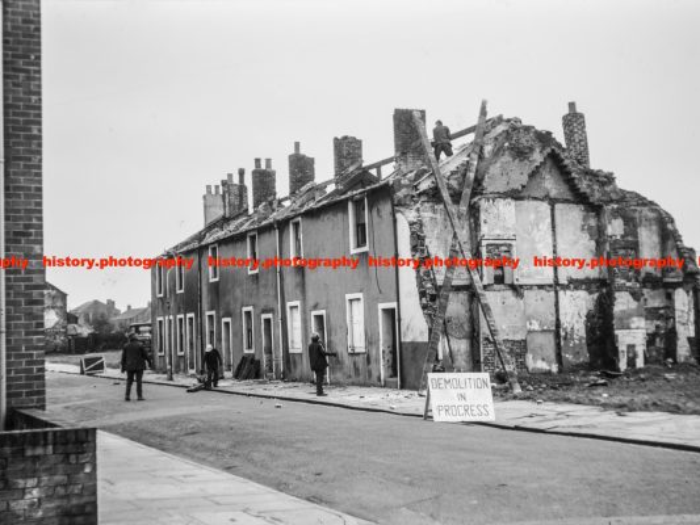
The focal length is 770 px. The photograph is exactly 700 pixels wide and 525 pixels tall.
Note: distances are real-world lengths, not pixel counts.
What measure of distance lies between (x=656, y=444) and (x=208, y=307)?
28027mm

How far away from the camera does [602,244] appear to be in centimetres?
2469

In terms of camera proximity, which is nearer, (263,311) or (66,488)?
(66,488)

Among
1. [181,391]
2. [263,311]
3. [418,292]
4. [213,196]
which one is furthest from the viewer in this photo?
[213,196]

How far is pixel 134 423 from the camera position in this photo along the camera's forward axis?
16.7 metres

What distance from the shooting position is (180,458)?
1086 centimetres

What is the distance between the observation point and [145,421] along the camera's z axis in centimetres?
1672

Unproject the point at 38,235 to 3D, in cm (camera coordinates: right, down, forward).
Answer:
(-311, -27, 780)

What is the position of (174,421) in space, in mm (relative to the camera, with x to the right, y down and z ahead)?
(-3671, 3329, 16209)

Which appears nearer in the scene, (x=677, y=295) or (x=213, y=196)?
(x=677, y=295)

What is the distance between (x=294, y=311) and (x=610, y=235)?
11.3 meters

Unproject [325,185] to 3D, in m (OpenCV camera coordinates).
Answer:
(-0.99, -3.06, 30.82)

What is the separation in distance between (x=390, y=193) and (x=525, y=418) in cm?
950

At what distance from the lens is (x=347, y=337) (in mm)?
24787

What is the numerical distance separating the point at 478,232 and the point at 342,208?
5.04 meters

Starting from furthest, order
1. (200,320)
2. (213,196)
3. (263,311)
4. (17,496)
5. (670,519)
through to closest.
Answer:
(213,196) → (200,320) → (263,311) → (670,519) → (17,496)

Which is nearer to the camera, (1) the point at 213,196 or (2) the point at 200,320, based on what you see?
(2) the point at 200,320

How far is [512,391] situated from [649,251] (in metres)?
9.82

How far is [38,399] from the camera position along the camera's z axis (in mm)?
7705

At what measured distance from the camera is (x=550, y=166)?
24.3 meters

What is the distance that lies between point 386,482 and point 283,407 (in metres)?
10.3

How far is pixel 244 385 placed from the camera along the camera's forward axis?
27.4m

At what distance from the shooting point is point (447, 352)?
21409 mm
